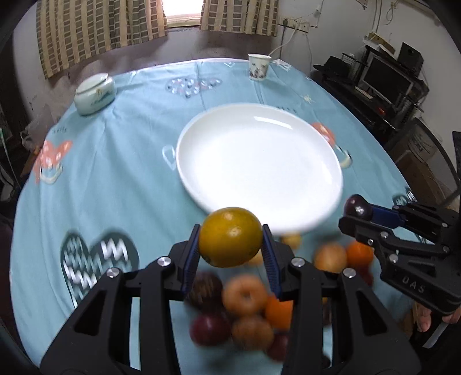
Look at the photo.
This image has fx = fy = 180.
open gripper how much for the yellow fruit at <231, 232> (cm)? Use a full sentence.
The true width of the yellow fruit at <231, 232> is 3.8 centimeters.

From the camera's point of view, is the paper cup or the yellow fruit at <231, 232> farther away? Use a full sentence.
When the yellow fruit at <231, 232> and the paper cup are compared by camera distance, the farther is the paper cup.

